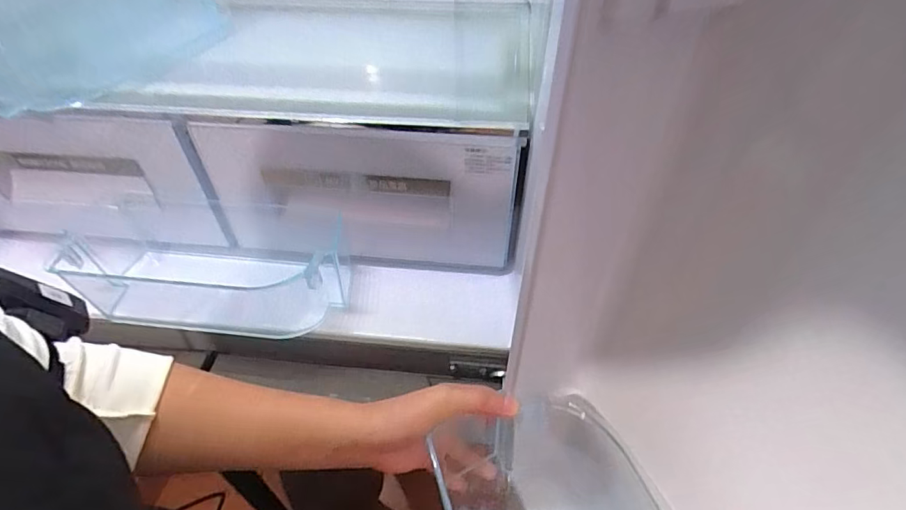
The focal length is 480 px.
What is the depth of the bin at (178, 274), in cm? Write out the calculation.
Opposite edges: (47, 266), (349, 281)
Actual span ≈ 36.4 cm
Span in pixels = √((349 - 47)² + (281 - 266)²) = 302 px
Distance = focal length · actual span / span in pixels = 480 · 36.4 / 302 = 57.9 cm
